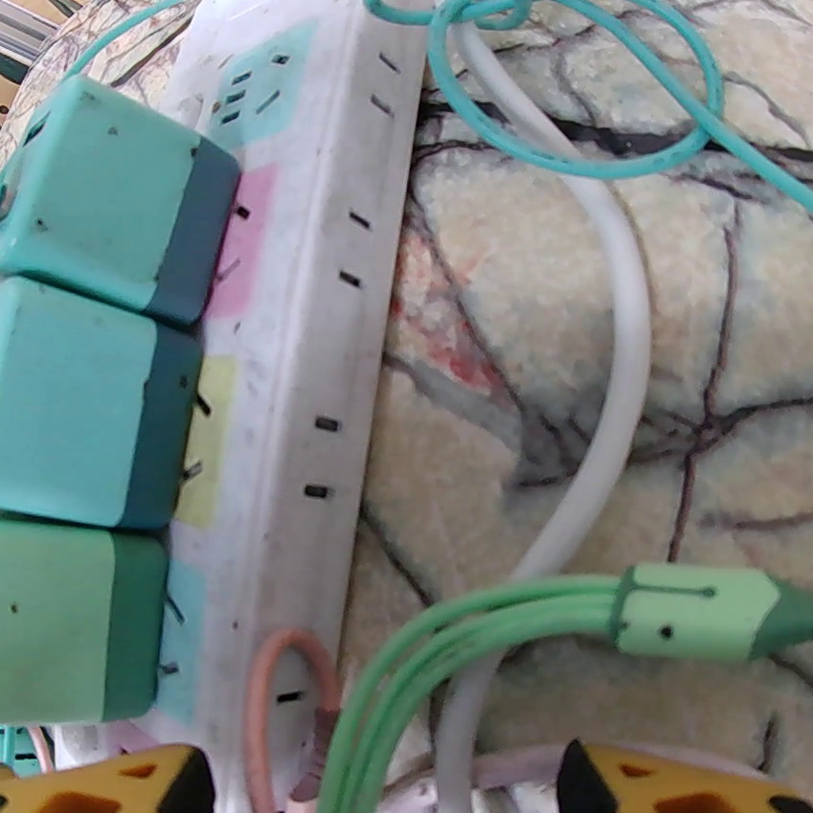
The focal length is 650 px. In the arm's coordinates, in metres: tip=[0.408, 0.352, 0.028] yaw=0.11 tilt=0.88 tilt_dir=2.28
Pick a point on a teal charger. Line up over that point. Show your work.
Teal charger: pixel (45, 619)
Going straight down, the gripper lands at: (464, 706)
Error right in the picture ≈ -0.057 m
Error up in the picture ≈ 0.013 m
Picture right, in the arm's axes = (cos(yaw), sin(yaw)) = (cos(0.11), sin(0.11)) = (0.994, 0.110)
Picture up, in the arm's axes = (-sin(yaw), cos(yaw)) = (-0.110, 0.994)
Move = error right * picture right + error up * picture up = -0.057 * (0.994, 0.110) + 0.013 * (-0.110, 0.994) = (-0.058, 0.007) m
New position = tip + move = (0.408, 0.352) + (-0.058, 0.007) = (0.350, 0.359) m
Distance to move = sqrt((-0.058)^2 + 0.007^2) = 0.058 m
Lined up before the move (within 0.02 m)? 0.058 >= 0.02, so no
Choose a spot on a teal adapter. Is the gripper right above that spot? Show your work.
Teal adapter: pixel (71, 411)
Going straight down, the gripper lands at: (464, 706)
Error right in the picture ≈ -0.050 m
Error up in the picture ≈ 0.051 m
Picture right, in the arm's axes = (cos(yaw), sin(yaw)) = (cos(0.11), sin(0.11)) = (0.994, 0.110)
Picture up, in the arm's axes = (-sin(yaw), cos(yaw)) = (-0.110, 0.994)
Move = error right * picture right + error up * picture up = -0.050 * (0.994, 0.110) + 0.051 * (-0.110, 0.994) = (-0.055, 0.045) m
New position = tip + move = (0.408, 0.352) + (-0.055, 0.045) = (0.353, 0.397) m
Distance to move = sqrt((-0.055)^2 + 0.045^2) = 0.071 m
Lined up (within 0.02 m)? 0.071 >= 0.02, so no
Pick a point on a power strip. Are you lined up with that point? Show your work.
Power strip: pixel (309, 87)
Going straight down, the gripper lands at: (464, 706)
Error right in the picture ≈ -0.022 m
Error up in the picture ≈ 0.123 m
Picture right, in the arm's axes = (cos(yaw), sin(yaw)) = (cos(0.11), sin(0.11)) = (0.994, 0.110)
Picture up, in the arm's axes = (-sin(yaw), cos(yaw)) = (-0.110, 0.994)
Move = error right * picture right + error up * picture up = -0.022 * (0.994, 0.110) + 0.123 * (-0.110, 0.994) = (-0.035, 0.120) m
New position = tip + move = (0.408, 0.352) + (-0.035, 0.120) = (0.373, 0.472) m
Distance to move = sqrt((-0.035)^2 + 0.120^2) = 0.125 m
Lined up (within 0.02 m)? 0.125 >= 0.02, so no
